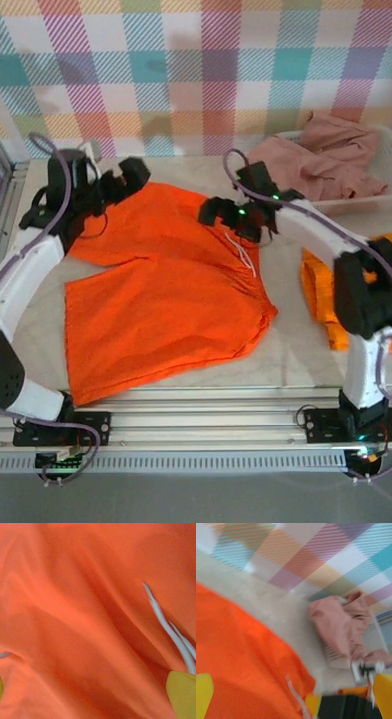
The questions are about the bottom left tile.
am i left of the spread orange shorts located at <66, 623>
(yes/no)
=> No.
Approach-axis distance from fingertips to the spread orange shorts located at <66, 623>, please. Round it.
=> 13 centimeters.
